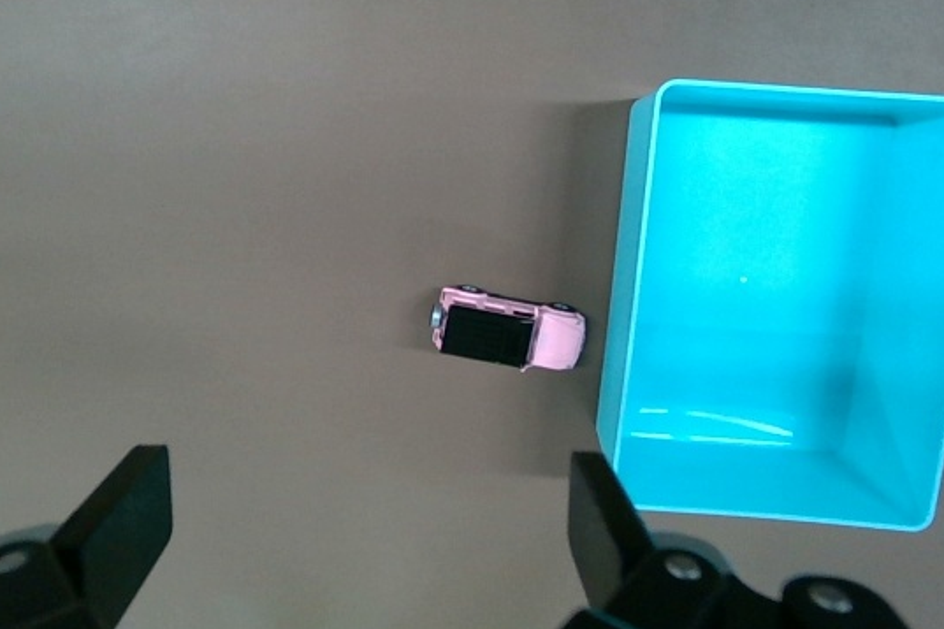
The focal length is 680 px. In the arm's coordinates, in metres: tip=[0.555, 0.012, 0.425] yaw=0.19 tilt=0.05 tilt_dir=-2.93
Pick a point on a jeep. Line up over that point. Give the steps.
Jeep: pixel (508, 331)
Where the gripper would land: (430, 225)
Gap right in the image: about 0.066 m
Gap up in the image: about -0.083 m
Image right, in the arm's axes = (cos(yaw), sin(yaw)) = (cos(0.19), sin(0.19)) = (0.982, 0.189)
Image up, in the arm's axes = (-sin(yaw), cos(yaw)) = (-0.189, 0.982)
Move = gap right * image right + gap up * image up = 0.066 * (0.982, 0.189) + (-0.083) * (-0.189, 0.982) = (0.080, -0.069) m
New position = tip + move = (0.555, 0.012) + (0.080, -0.069) = (0.635, -0.057) m
Distance to move = sqrt(0.080^2 + (-0.069)^2) = 0.106 m
Already lined up (within 0.02 m)? 0.106 >= 0.02, so no
